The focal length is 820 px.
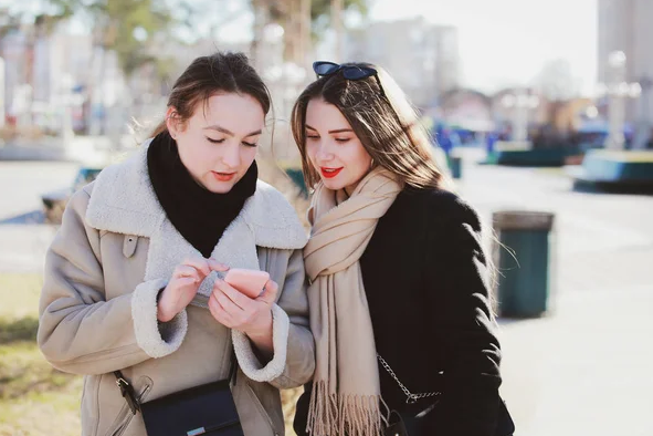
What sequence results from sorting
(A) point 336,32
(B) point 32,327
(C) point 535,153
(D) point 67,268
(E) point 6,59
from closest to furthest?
1. (D) point 67,268
2. (B) point 32,327
3. (A) point 336,32
4. (C) point 535,153
5. (E) point 6,59

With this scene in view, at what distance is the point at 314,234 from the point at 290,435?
2042mm

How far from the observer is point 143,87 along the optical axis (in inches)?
2923

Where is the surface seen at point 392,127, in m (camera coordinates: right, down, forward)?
(0.19, -0.26, 2.39)

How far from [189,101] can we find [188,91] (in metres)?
0.03

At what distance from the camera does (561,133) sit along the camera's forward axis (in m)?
40.1

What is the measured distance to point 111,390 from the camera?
6.82ft

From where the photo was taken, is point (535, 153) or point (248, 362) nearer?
point (248, 362)

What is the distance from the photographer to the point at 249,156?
2123 mm

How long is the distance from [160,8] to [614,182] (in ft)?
86.0

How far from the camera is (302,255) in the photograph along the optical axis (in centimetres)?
240

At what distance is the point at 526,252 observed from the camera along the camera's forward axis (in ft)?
24.6

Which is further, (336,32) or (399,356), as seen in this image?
(336,32)

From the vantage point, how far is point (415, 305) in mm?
2289

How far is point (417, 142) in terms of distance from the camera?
2444 millimetres

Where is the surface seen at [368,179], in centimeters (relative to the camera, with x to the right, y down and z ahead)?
(12, -11, 239)

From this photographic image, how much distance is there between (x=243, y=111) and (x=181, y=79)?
0.71ft

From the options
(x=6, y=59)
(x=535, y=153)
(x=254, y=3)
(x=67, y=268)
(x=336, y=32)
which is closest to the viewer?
(x=67, y=268)

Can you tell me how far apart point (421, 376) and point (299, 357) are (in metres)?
0.36

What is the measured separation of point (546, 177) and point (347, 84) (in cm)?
2682

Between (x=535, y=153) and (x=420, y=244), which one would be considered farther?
(x=535, y=153)

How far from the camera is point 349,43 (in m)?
78.6

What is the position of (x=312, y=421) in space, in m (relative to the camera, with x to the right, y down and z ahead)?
(-0.04, 0.60, 2.42)
